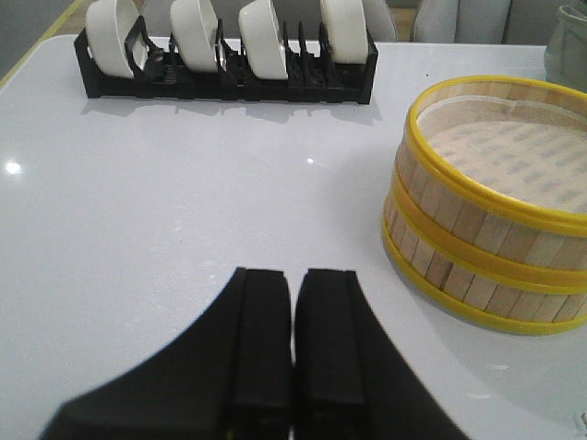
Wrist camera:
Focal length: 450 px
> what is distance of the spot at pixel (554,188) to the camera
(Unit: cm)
The depth at the spot at pixel (554,188) is 37.3 cm.
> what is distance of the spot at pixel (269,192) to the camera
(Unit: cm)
The depth at the spot at pixel (269,192) is 50.8 cm.
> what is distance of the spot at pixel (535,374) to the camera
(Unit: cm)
The depth at the spot at pixel (535,374) is 36.4 cm.
